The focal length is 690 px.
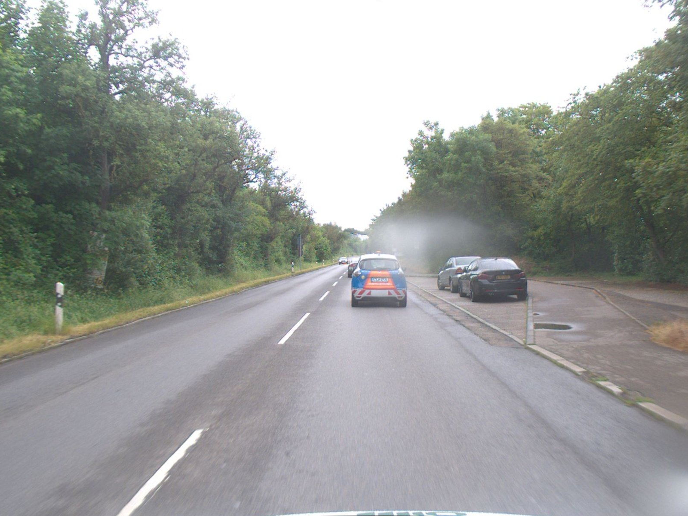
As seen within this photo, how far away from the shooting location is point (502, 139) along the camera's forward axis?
52369 millimetres

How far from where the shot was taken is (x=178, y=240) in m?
34.0

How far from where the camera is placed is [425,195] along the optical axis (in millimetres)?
56208

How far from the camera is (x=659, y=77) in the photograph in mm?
11464

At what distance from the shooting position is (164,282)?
100.0ft

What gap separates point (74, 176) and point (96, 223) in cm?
196

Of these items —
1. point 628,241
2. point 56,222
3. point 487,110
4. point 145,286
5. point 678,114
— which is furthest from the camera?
point 487,110

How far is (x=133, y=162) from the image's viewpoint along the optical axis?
24.3m

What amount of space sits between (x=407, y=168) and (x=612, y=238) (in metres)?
20.8

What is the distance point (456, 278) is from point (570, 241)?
886 inches

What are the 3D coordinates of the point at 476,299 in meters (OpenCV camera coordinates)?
(4.42, 1.34, 23.07)

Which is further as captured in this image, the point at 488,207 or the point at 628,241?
the point at 488,207

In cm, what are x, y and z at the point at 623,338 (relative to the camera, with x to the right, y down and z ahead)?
(504, 138, 1231)

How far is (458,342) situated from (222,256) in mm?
33261

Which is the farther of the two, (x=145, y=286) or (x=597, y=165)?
(x=597, y=165)

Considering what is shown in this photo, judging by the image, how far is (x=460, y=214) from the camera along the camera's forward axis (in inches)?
2455

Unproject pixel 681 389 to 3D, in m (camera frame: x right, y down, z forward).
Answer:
(3.85, 1.42, 7.75)

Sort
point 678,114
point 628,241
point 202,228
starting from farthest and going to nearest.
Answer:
point 628,241, point 202,228, point 678,114

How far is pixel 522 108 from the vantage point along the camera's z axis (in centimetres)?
6632

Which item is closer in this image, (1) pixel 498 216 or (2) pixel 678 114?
(2) pixel 678 114

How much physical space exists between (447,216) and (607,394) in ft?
171

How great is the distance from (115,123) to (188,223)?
13.4 metres

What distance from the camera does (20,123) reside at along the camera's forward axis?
1964 centimetres
